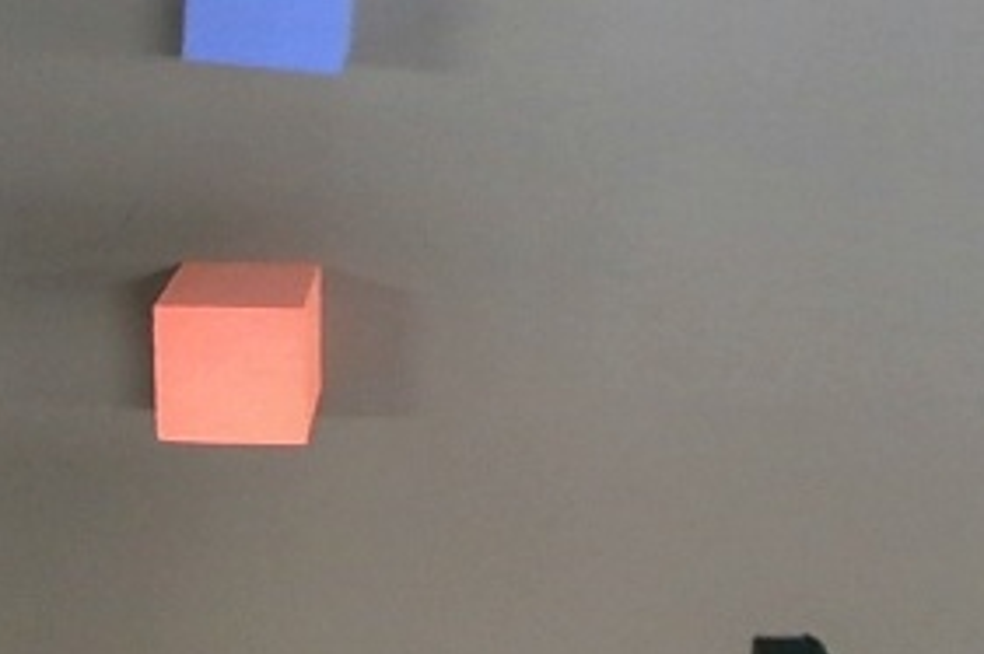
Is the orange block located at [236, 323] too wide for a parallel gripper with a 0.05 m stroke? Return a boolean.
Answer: true
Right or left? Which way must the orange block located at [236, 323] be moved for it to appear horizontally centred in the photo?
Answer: right
